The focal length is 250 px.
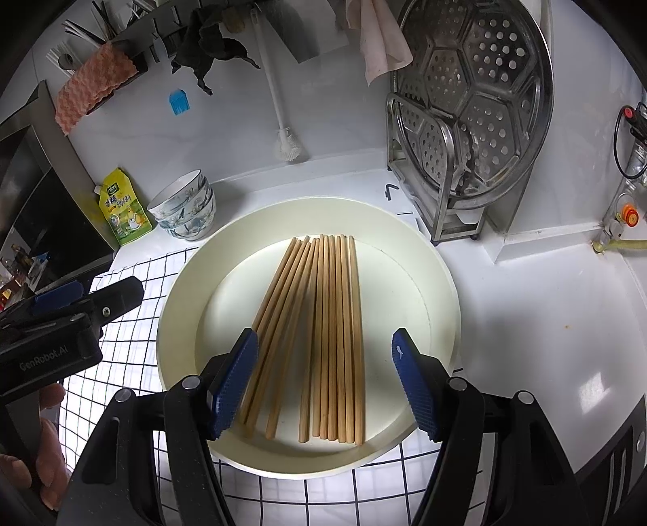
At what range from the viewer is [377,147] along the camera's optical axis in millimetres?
429

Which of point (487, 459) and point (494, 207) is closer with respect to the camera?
point (487, 459)

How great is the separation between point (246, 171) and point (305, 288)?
0.304m

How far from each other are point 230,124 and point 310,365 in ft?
1.348

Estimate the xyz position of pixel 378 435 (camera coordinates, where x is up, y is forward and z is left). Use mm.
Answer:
(-134, 174, -45)

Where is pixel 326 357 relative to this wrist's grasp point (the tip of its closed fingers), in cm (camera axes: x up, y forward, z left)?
(-4.1, 10.0, -0.1)

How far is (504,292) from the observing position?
0.259m

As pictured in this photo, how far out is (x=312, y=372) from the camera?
0.733 feet

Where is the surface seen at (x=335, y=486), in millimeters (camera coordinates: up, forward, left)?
(-197, 171, -10)

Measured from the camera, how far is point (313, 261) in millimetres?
302

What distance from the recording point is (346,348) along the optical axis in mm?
229

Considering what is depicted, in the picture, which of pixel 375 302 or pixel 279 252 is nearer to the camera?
pixel 375 302

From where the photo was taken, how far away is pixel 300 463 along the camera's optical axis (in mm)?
153

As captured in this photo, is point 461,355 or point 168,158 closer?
point 461,355

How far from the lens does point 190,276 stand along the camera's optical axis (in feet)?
0.868

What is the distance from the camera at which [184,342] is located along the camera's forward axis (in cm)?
23.9

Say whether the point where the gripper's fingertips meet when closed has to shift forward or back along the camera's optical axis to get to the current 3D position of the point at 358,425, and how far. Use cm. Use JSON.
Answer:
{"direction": "forward", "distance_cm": 5.4}

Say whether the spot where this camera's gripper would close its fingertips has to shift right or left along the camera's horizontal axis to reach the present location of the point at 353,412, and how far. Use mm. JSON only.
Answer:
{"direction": "right", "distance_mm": 24}

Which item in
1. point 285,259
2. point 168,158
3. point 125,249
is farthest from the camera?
point 125,249

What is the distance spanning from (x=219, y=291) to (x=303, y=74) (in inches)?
14.20

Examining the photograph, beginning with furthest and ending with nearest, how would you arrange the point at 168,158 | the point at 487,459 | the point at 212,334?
the point at 168,158
the point at 212,334
the point at 487,459

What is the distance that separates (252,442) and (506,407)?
0.207 metres

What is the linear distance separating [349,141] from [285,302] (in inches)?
12.93

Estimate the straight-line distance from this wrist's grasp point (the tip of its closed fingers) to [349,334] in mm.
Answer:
112

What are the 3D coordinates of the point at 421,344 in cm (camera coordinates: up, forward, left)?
(-6.6, 22.3, -9.4)

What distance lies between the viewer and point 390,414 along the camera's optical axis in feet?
0.619

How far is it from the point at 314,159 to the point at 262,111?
0.453 ft
